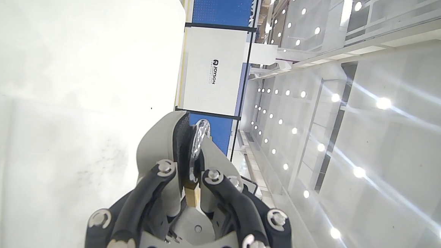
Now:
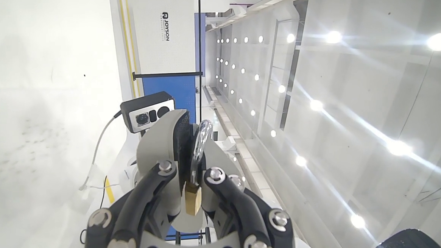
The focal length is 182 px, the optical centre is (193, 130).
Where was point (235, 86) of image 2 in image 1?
[270, 135]
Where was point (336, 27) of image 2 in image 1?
[386, 93]
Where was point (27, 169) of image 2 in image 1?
[94, 181]
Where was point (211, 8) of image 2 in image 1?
[257, 60]
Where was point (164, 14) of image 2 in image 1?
[214, 61]
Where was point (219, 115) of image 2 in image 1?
[248, 161]
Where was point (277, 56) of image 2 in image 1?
[319, 114]
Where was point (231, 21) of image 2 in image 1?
[275, 74]
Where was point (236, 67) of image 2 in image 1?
[273, 117]
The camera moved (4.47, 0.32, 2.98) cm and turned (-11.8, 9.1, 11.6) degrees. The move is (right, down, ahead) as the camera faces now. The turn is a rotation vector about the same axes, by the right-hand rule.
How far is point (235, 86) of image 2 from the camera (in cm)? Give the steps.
Same point in image 1: (270, 135)
Lens distortion: small
With the camera's turn undone = (270, 135) rotated by (11.8, -9.1, -11.6) degrees = (235, 86)
Parallax in x = 235 − 235 = 0 px, too small to triangulate
Depth by eye ≈ 1262.5 cm
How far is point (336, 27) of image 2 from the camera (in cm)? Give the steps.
Same point in image 1: (386, 93)
Lens distortion: too large to triangulate
Depth by eye ≈ 674.9 cm
